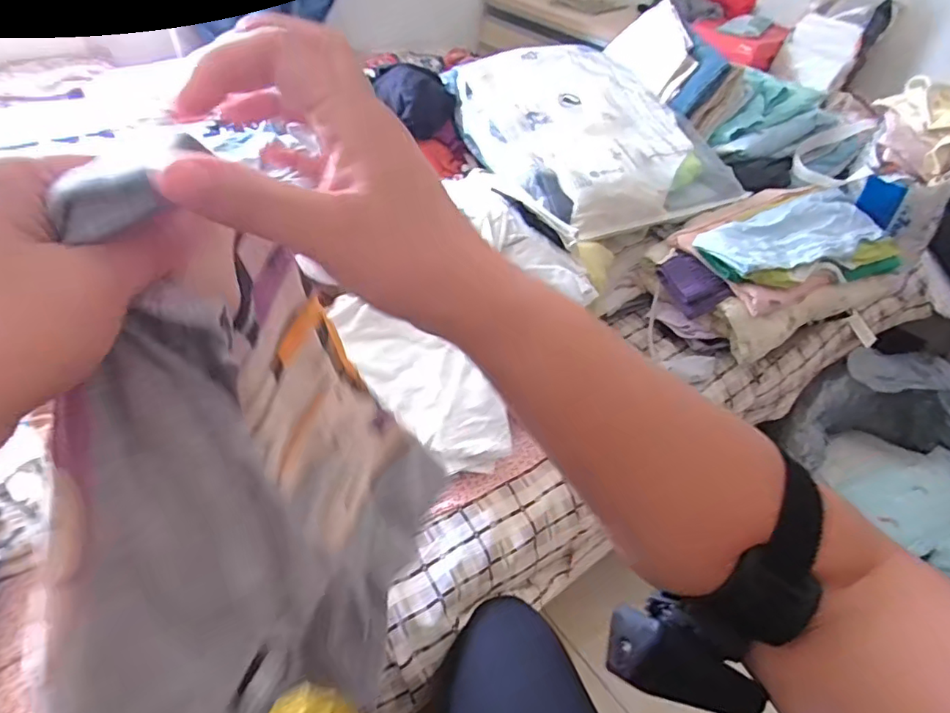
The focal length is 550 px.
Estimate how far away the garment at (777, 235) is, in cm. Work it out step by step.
Edges: (713, 269), (870, 217)
Physical span ≈ 27.0 cm
Span in pixels = √((870 - 713)² + (269 - 217)²) = 165 px
Depth = focal length × physical span / span in pixels = 550 × 27.0 / 165 = 90.0 cm
